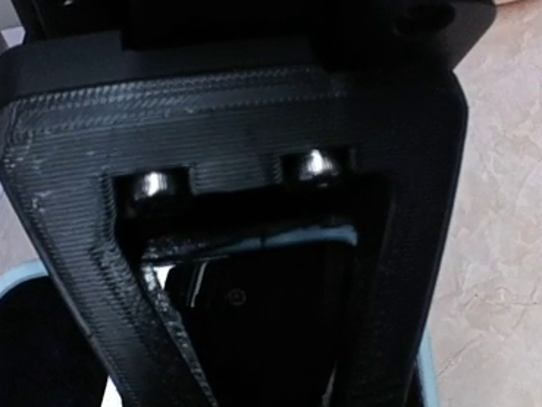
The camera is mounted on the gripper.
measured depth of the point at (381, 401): 68 millimetres.
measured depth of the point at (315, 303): 76 millimetres.
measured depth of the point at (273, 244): 76 millimetres.
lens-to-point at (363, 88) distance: 66 millimetres.
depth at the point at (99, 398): 75 millimetres.
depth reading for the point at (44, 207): 60 millimetres.
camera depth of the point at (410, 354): 69 millimetres.
